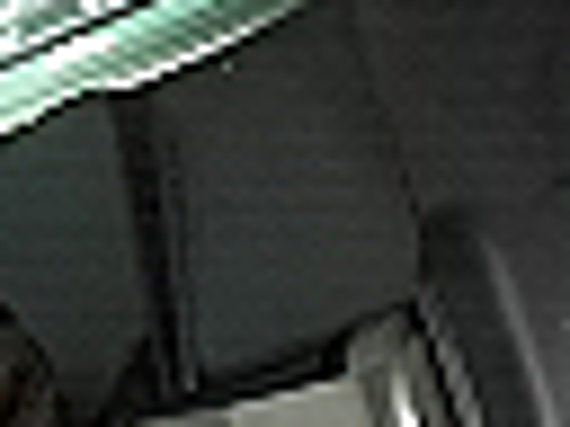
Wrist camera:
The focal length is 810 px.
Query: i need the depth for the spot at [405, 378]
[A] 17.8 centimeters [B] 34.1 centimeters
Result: B
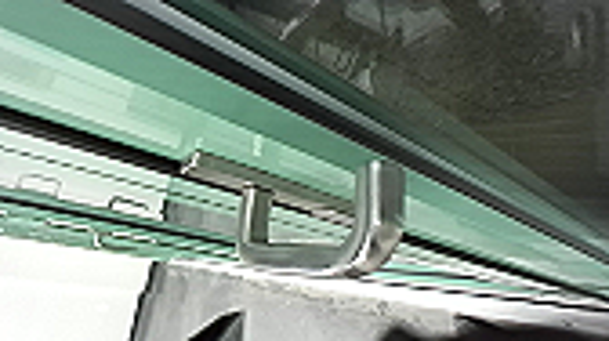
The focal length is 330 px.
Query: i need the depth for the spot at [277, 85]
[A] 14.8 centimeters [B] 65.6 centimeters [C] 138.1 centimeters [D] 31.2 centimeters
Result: A
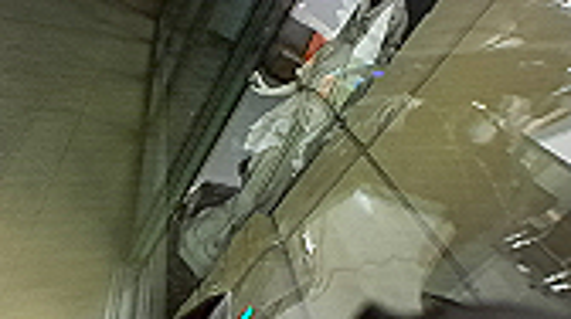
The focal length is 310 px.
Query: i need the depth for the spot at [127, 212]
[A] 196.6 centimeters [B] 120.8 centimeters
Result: B
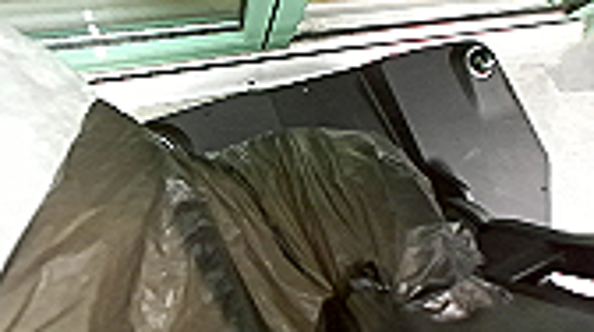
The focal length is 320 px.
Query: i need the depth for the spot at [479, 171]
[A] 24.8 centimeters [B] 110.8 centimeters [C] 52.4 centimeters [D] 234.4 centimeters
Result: C
